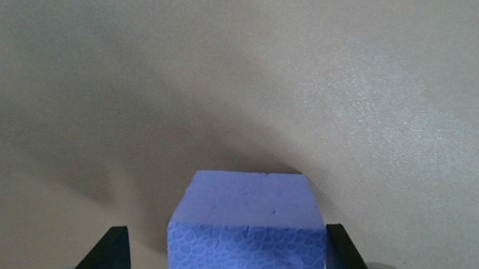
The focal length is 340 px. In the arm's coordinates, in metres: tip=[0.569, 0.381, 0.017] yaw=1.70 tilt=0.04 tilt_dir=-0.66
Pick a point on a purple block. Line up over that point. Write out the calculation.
Purple block: pixel (248, 244)
Going straight down, the gripper lands at: (227, 228)
Gap right in the picture ≈ 0.012 m
Gap up in the picture ≈ 0.013 m, after correcting for the viewing angle (in raw pixels, the point is below the landing spot)
Picture right, in the arm's axes = (cos(yaw), sin(yaw)) = (cos(1.70), sin(1.70)) = (-0.129, 0.992)
Picture up, in the arm's axes = (-sin(yaw), cos(yaw)) = (-0.992, -0.129)
Move = gap right * picture right + gap up * picture up = 0.012 * (-0.129, 0.992) + 0.013 * (-0.992, -0.129) = (-0.014, 0.010) m
Target = tip + move = (0.569, 0.381) + (-0.014, 0.010) = (0.555, 0.391) m
Distance to move = sqrt((-0.014)^2 + 0.010^2) = 0.017 m
Lined up already (within 0.02 m)? 0.017 < 0.02, so yes
